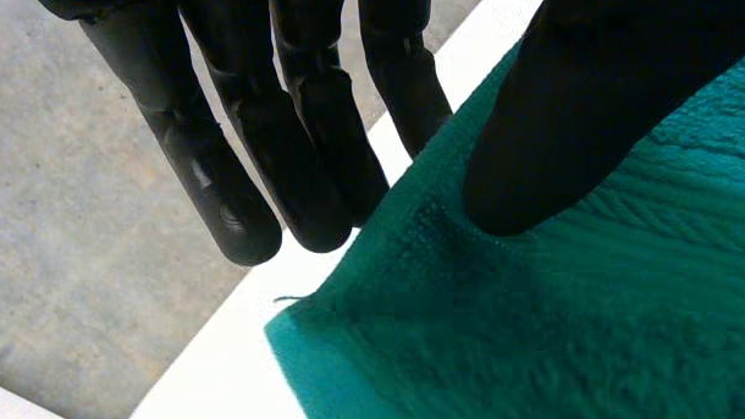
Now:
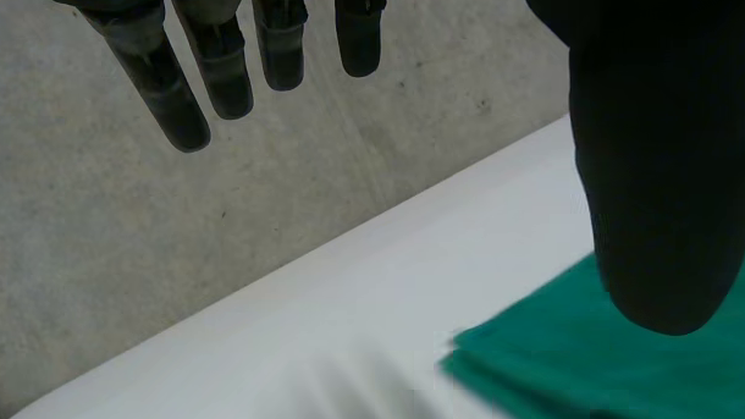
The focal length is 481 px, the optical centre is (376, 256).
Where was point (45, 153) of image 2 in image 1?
[10, 126]
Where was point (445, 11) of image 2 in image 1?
out of view
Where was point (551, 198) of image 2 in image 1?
out of view
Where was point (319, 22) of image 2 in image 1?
out of view
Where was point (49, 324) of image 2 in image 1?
[112, 322]
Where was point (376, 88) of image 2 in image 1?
out of view
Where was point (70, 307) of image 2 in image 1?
[125, 296]
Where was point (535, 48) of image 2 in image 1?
out of view
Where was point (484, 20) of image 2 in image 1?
out of view
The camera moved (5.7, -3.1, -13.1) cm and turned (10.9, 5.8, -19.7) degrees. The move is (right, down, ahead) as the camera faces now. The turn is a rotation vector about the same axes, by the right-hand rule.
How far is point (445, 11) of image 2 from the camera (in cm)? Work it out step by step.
In image 1: out of view, so can't triangulate
Estimated depth ≈ 69.0 cm
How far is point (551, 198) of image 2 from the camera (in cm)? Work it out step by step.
In image 1: out of view, so can't triangulate
Estimated depth ≈ 47.9 cm
